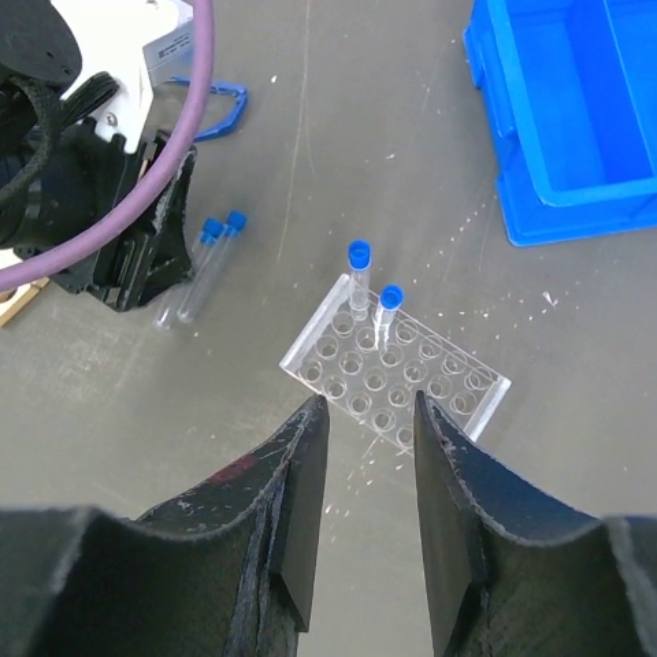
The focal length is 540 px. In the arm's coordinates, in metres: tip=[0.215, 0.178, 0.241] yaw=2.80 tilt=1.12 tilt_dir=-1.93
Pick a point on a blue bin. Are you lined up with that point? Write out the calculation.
Blue bin: pixel (626, 153)
Spot straight below the gripper: (365, 442)
Gap right in the picture ~ 0.184 m
Gap up in the picture ~ 0.199 m
Picture right, in the arm's axes = (cos(yaw), sin(yaw)) = (cos(2.80), sin(2.80)) = (-0.942, 0.335)
Picture up, in the arm's axes = (-sin(yaw), cos(yaw)) = (-0.335, -0.942)
Move = gap right * picture right + gap up * picture up = 0.184 * (-0.942, 0.335) + 0.199 * (-0.335, -0.942) = (-0.240, -0.126) m
Target = tip + move = (0.215, 0.178) + (-0.240, -0.126) = (-0.025, 0.052) m
Length of the move = sqrt((-0.240)**2 + (-0.126)**2) = 0.271 m
Lined up (within 0.02 m)? 0.271 >= 0.02, so no
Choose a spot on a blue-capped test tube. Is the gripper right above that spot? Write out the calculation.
Blue-capped test tube: pixel (212, 229)
Spot straight below the gripper: (365, 442)
Gap right in the picture ~ -0.111 m
Gap up in the picture ~ 0.149 m
Picture right, in the arm's axes = (cos(yaw), sin(yaw)) = (cos(2.80), sin(2.80)) = (-0.942, 0.335)
Picture up, in the arm's axes = (-sin(yaw), cos(yaw)) = (-0.335, -0.942)
Move = gap right * picture right + gap up * picture up = -0.111 * (-0.942, 0.335) + 0.149 * (-0.335, -0.942) = (0.055, -0.178) m
Target = tip + move = (0.215, 0.178) + (0.055, -0.178) = (0.270, 0.000) m
Length of the move = sqrt(0.055**2 + (-0.178)**2) = 0.186 m
Lined up (within 0.02 m)? 0.186 >= 0.02, so no
